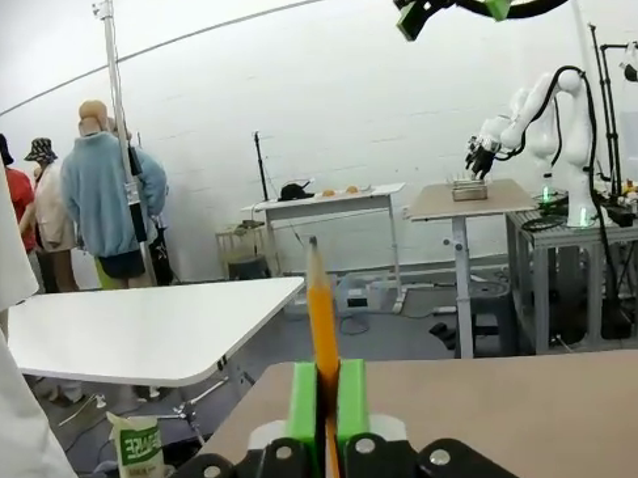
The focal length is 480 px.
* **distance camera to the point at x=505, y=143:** 2064 mm
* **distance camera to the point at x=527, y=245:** 2240 mm
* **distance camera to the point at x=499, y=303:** 2197 mm
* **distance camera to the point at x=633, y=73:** 2053 mm
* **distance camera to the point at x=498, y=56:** 3540 mm
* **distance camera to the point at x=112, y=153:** 2391 mm
